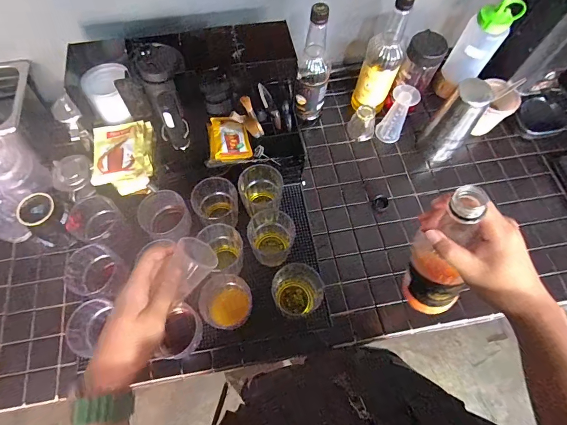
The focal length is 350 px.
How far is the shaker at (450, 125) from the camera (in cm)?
69.2
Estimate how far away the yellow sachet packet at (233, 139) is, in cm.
67.5
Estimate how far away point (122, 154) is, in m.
0.623
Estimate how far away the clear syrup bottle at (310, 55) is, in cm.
68.9
